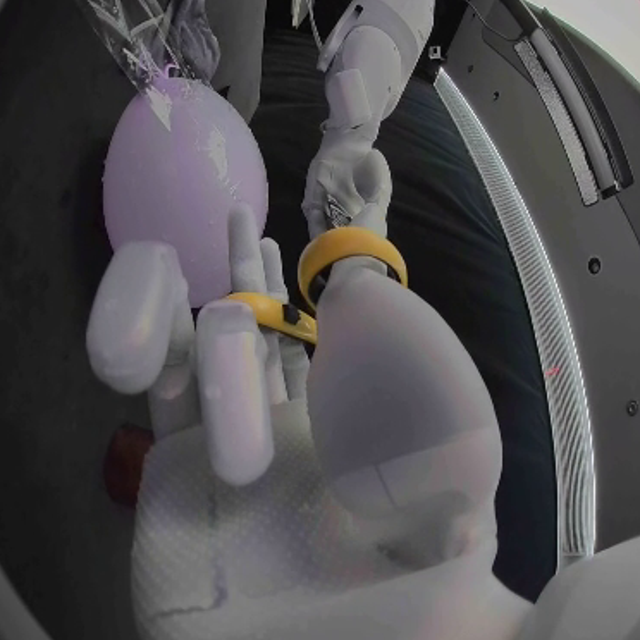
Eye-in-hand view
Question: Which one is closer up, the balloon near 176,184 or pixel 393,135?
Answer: balloon near 176,184

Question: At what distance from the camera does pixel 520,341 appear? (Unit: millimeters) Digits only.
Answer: 1000

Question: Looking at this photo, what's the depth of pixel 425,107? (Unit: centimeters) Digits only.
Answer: 158.9

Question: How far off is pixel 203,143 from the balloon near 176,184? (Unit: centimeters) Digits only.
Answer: 3.0

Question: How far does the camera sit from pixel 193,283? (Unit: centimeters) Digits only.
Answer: 16.8

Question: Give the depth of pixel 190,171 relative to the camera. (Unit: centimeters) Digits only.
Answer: 12.9

